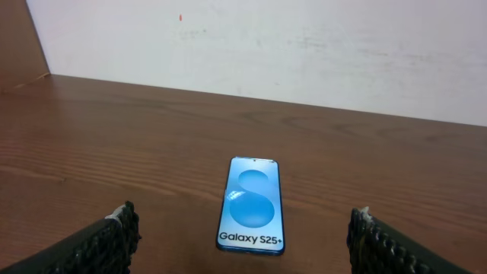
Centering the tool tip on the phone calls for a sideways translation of 0.3 in right.
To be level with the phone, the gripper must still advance 5.5 in.
